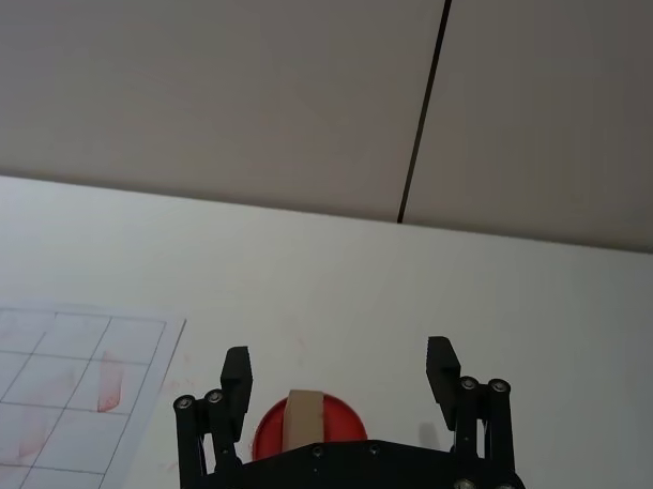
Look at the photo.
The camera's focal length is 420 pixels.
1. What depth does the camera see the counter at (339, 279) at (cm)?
Roughly 36 centimetres.
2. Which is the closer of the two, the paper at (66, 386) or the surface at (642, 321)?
The paper at (66, 386), by the look of it.
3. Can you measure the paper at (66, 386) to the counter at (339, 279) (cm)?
~21 centimetres
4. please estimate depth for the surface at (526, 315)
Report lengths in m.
About 0.35 metres from the camera.
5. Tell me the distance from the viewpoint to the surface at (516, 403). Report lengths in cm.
I'd say 30 centimetres.
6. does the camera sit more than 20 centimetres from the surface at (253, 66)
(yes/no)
Yes.
